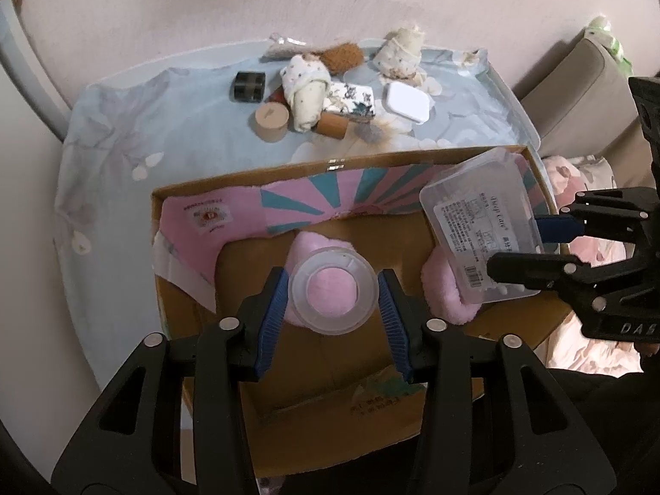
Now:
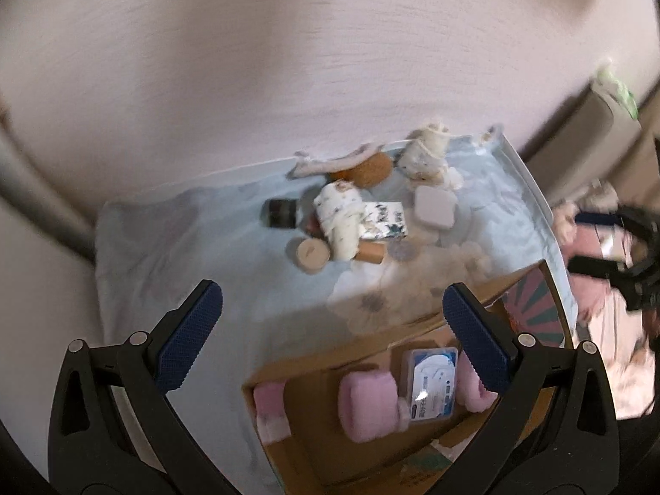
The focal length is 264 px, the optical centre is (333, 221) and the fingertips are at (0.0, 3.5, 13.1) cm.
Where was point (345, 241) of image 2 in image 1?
[305, 104]
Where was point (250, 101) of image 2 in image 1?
out of view
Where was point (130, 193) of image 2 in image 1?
[110, 75]
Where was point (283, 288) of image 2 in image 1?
[238, 154]
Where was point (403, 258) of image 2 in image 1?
[371, 140]
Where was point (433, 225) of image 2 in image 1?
[406, 115]
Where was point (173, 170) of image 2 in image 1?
[152, 49]
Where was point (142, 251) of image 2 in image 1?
[111, 126]
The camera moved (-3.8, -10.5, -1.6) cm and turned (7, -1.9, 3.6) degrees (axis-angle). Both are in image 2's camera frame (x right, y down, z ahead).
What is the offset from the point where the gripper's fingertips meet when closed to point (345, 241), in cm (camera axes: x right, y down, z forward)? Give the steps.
Match in image 1: (305, 104)
Lens distortion: too large to triangulate
Depth ≈ 27.5 cm
Right of the camera = (x - centre x) · depth / focal length = (345 - 333) · 27.5 / 264 = 1.2 cm
Down from the camera = (y - centre y) · depth / focal length = (241 - 221) · 27.5 / 264 = 2.1 cm
Offset = (right, down, depth) - fingertips = (1.2, 2.1, 27.5) - (0.0, 3.5, 13.1) = (1.2, -1.4, 14.4) cm
Between the fingers? no
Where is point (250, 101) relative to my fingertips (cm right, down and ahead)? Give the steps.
Match in image 1: out of view, so can't triangulate
Depth ≈ 20.7 cm
Right of the camera ≈ -7.3 cm
Down from the camera ≈ -10.6 cm
Offset = (right, down, depth) - fingertips = (-7.3, -10.6, 20.7) - (0.0, 3.5, 13.1) = (-7.3, -14.1, 7.6) cm
Between the fingers? no
